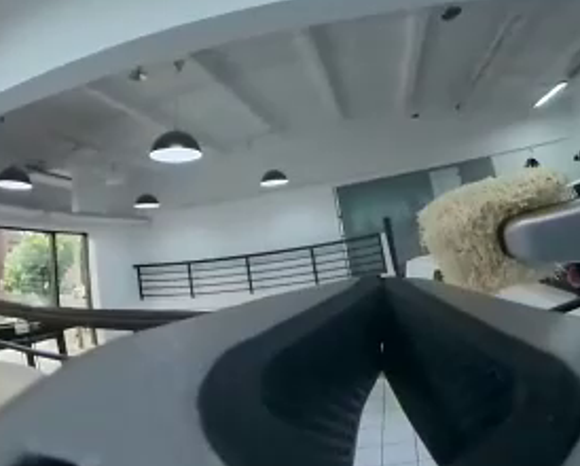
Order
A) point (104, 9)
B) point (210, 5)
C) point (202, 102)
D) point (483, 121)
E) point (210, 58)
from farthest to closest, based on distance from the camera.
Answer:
point (483, 121)
point (202, 102)
point (210, 58)
point (104, 9)
point (210, 5)

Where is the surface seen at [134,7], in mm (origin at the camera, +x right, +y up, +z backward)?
(-838, 1016, -1300)

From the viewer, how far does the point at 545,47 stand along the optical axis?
11.219 ft

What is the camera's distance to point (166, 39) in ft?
4.286

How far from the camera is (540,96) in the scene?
16.231ft

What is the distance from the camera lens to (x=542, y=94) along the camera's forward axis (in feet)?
15.956

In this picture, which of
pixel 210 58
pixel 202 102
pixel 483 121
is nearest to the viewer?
pixel 210 58

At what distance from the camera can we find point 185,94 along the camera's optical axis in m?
4.758

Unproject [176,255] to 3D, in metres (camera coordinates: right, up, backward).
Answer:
(-2.625, -0.578, -7.858)

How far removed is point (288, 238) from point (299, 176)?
1.361m

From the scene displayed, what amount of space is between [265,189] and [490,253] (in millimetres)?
7168

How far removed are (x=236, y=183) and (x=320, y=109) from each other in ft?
8.307

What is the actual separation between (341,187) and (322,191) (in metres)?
0.424

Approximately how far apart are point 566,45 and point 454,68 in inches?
82.04

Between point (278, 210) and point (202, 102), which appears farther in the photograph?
point (278, 210)

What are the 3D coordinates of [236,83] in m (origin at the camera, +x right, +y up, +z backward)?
(-0.927, 2.242, -4.679)

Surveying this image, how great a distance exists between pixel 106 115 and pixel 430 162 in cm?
614.5

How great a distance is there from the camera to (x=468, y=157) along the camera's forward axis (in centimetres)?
595.9

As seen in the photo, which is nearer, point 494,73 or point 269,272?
point 494,73

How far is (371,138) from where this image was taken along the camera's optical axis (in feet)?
21.079

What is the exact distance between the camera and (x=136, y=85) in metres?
4.320

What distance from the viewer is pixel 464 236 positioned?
159 mm

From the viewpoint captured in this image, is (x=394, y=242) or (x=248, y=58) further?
(x=394, y=242)
